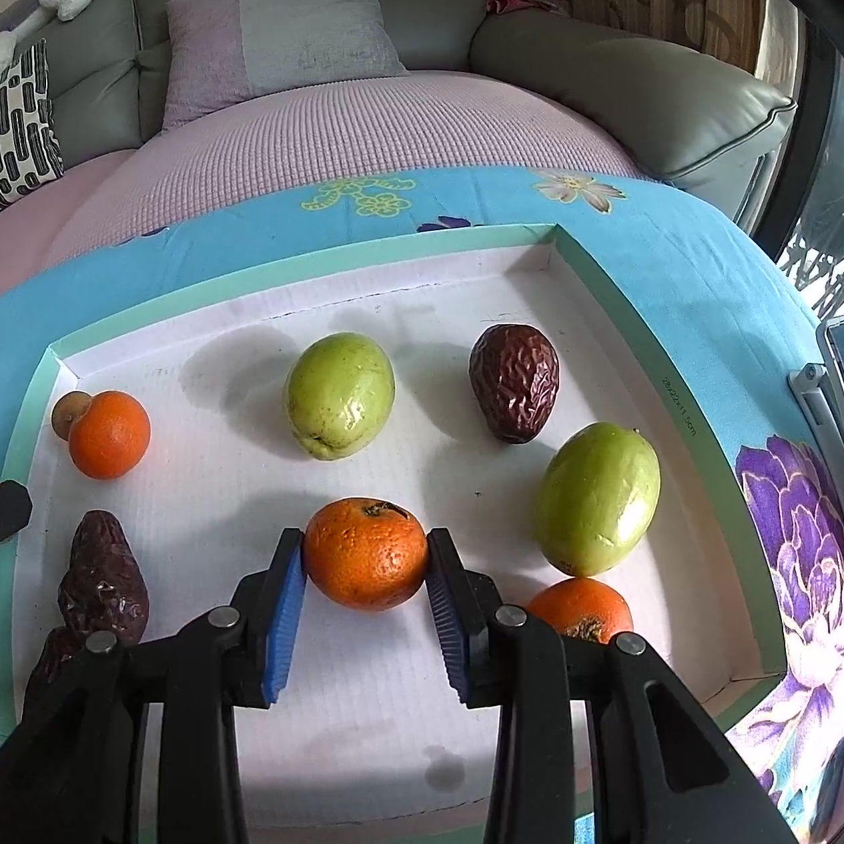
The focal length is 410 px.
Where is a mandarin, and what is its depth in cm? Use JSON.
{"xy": [365, 547], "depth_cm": 10.4}
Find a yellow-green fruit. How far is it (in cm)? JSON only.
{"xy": [595, 505], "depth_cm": 9.7}
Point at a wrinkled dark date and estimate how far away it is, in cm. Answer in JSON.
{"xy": [514, 369], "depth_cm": 13.2}
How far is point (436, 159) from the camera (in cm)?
30.1
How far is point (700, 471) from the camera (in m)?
0.116
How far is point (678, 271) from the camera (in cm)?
18.9
